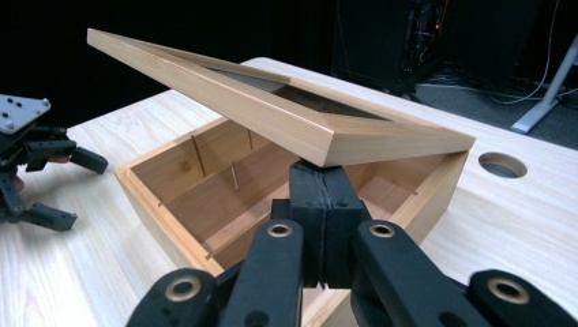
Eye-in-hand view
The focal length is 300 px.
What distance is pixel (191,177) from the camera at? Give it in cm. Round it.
Around 33 centimeters.
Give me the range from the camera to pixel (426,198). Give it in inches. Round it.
Around 9 inches.
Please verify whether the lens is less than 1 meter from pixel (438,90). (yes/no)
No.
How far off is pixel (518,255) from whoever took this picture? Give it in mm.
Around 257 millimeters.
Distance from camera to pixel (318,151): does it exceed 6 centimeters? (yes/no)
Yes.
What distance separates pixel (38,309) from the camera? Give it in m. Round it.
Around 0.25 meters.
